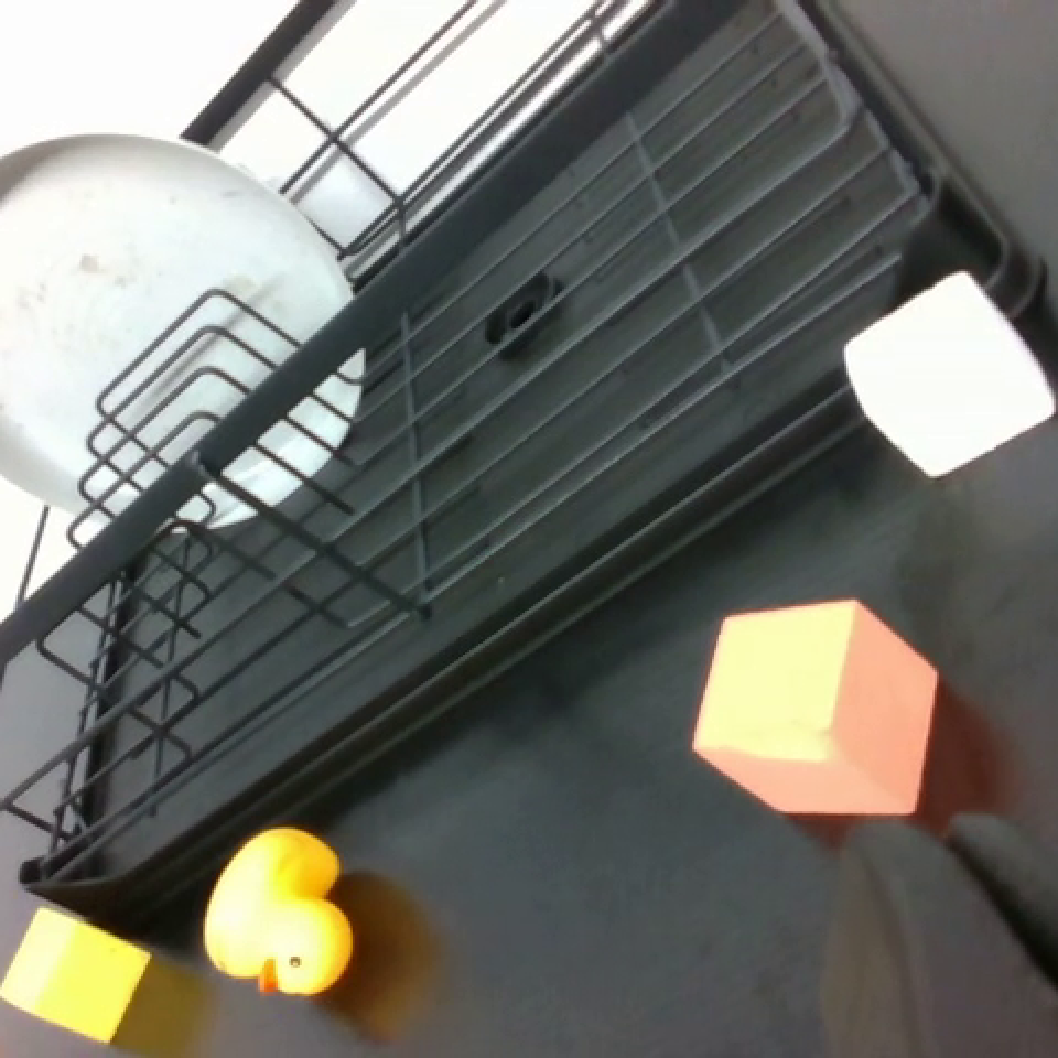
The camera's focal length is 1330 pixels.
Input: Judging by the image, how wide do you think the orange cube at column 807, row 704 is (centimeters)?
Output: Close to 5.4 centimeters.
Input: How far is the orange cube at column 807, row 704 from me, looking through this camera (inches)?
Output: I'd estimate 12.4 inches.
